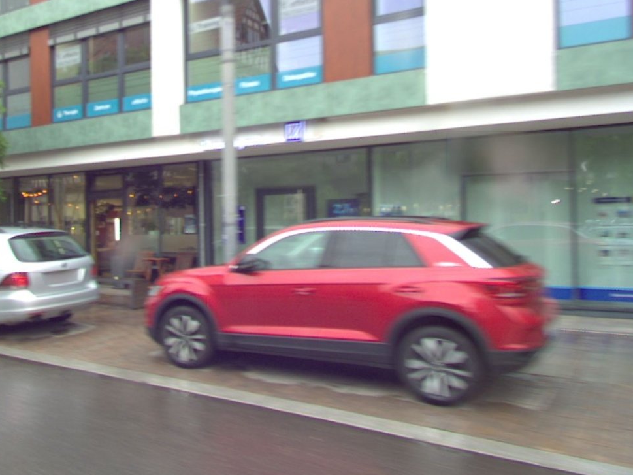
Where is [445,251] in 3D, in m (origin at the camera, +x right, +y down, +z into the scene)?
(1.06, 0.11, 5.86)

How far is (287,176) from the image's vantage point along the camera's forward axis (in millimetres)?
15748

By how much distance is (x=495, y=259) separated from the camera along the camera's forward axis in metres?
5.69

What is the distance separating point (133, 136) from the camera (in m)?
13.4

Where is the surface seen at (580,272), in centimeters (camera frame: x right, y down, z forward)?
(418, 53, 1161)

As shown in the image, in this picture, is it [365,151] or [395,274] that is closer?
[395,274]

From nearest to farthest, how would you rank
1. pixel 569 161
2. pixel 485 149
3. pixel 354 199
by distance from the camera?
pixel 569 161, pixel 485 149, pixel 354 199

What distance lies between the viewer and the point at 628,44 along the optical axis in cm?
982

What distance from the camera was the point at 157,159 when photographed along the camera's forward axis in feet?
45.1

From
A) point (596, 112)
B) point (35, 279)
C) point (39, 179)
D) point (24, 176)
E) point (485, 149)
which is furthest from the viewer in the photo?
point (39, 179)

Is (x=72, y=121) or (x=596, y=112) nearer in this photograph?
(x=596, y=112)

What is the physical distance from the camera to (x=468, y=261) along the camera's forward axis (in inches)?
229

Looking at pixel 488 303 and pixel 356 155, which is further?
pixel 356 155

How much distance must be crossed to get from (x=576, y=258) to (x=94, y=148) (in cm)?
977

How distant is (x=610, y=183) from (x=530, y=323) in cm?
687

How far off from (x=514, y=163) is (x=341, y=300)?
23.4 feet

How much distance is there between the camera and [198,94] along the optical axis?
12969 millimetres

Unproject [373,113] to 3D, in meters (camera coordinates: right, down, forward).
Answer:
(0.93, -2.06, 11.43)

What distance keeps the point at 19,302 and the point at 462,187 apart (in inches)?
319

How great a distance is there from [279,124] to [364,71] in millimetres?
1835

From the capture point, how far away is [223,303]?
6.53 metres

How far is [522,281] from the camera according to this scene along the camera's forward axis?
5652 millimetres

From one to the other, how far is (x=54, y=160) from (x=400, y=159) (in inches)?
313
